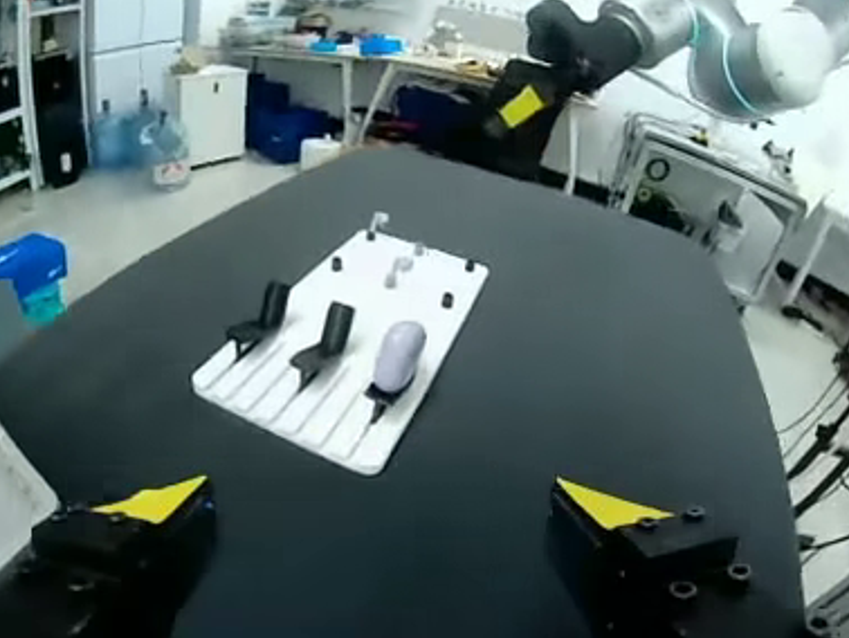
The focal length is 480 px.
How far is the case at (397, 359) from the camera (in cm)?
32.6
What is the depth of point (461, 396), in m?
0.367
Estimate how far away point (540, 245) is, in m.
0.607
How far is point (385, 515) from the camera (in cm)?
27.3
